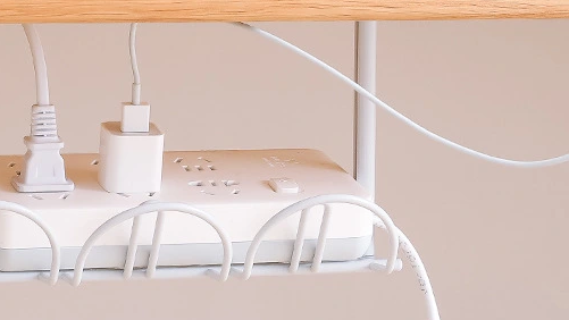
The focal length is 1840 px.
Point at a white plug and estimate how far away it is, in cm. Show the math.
Position in the image: (131, 152)
Edge pixels: (128, 193), (133, 103)
Size in pixels = √((133 − 128)² + (193 − 103)²) = 90 px
Physical size ≈ 4.7 cm
Depth = focal length × physical size / size in pixels = 1840 × 4.7 / 90 = 96.1 cm
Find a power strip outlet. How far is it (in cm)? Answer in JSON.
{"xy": [183, 235], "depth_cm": 94.5}
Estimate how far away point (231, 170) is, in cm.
100.6
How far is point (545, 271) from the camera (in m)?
1.434
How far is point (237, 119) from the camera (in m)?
1.353
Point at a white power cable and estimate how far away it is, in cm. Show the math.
Position in the image: (41, 133)
Edge pixels: (34, 24), (45, 192)
Size in pixels = √((45 − 34)² + (192 − 24)²) = 168 px
Physical size ≈ 8.9 cm
Depth = focal length × physical size / size in pixels = 1840 × 8.9 / 168 = 97.5 cm
